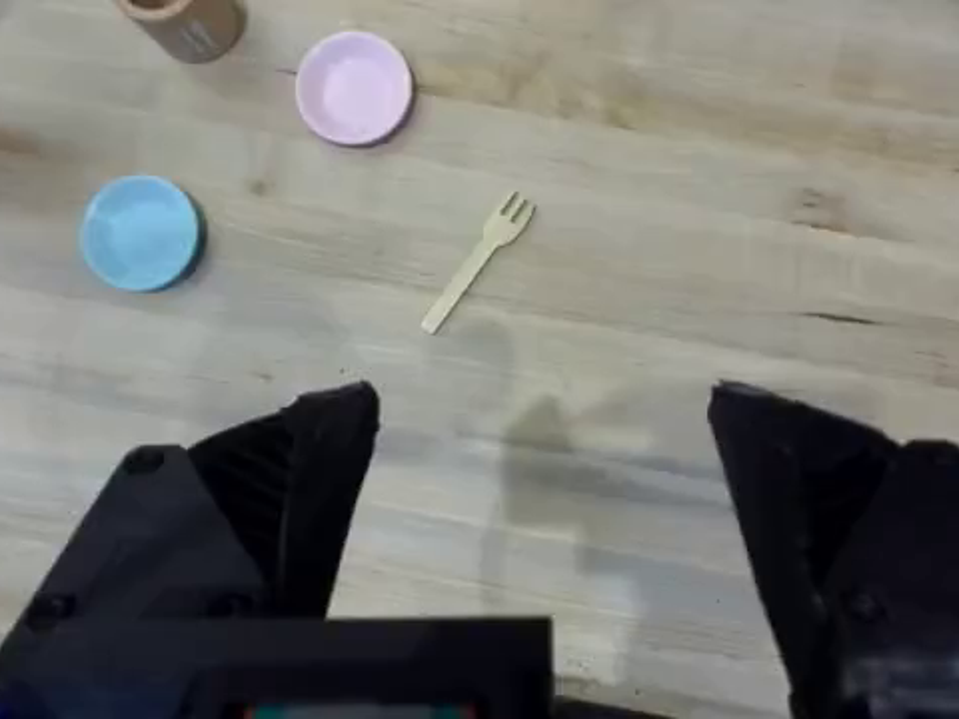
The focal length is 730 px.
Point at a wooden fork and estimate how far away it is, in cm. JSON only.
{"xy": [506, 222], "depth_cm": 49.0}
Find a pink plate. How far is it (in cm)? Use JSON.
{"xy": [356, 72], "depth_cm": 50.1}
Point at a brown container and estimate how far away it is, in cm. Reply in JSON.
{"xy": [186, 36], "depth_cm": 47.6}
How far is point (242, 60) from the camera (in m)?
0.51
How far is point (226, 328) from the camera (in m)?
0.49
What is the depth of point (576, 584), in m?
0.48
